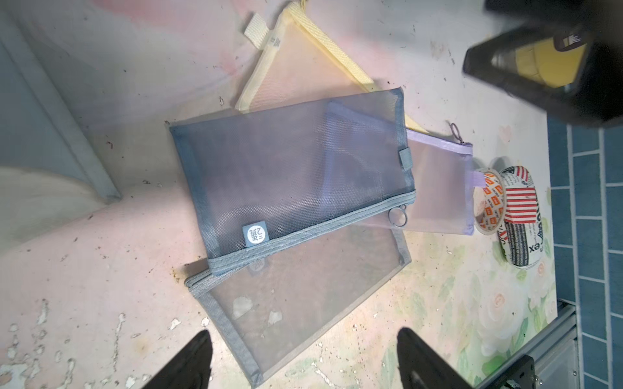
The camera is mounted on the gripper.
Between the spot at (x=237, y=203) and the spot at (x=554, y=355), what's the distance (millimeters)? roughly 712 mm
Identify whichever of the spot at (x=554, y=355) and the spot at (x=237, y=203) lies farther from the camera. The spot at (x=554, y=355) is the more distant one.
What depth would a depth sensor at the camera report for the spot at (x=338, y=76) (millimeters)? I'd say 234 mm.
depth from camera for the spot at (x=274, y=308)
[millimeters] Close to 214 mm.
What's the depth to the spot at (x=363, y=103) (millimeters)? It's roughly 242 mm from the lens.
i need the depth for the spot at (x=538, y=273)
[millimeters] Depth: 433 mm.
